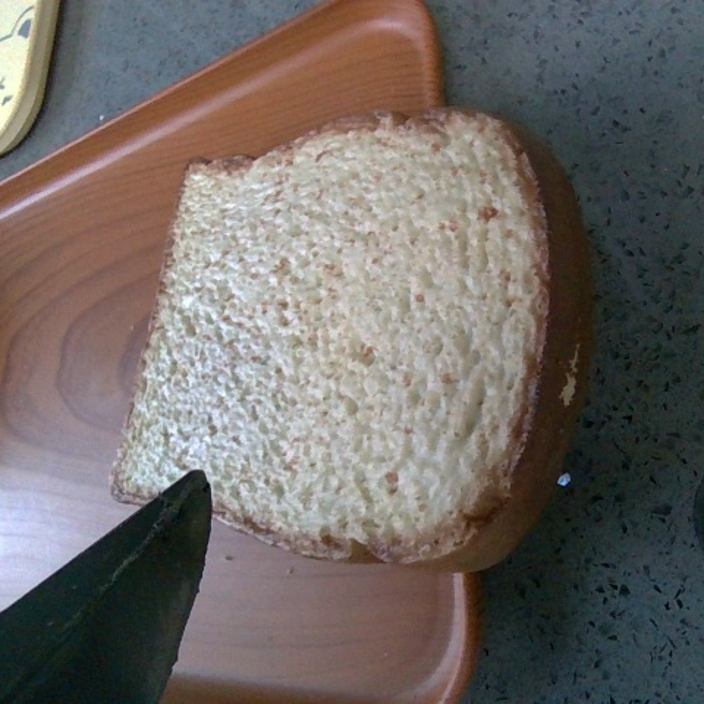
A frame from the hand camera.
**Question:** lateral offset of the slice located at (364, 360) from the end effector's fingertips.
**Answer:** left by 1.7 cm

**Question:** How far do the fingertips need to slide left or right to match up with the wooden tray located at (47, 263)?
**Answer:** left by 17.6 cm

**Question:** Distance the end effector must still advance to draw level with the slice located at (364, 360)?
**Answer:** around 3.7 cm

**Question:** In the picture from the camera on the wrist, what's the up/down difference between the slice located at (364, 360) and the gripper's direction line?
**Answer:** up by 0.4 cm

**Question:** please estimate depth for the wooden tray located at (47, 263)
**Answer:** around 27.2 cm

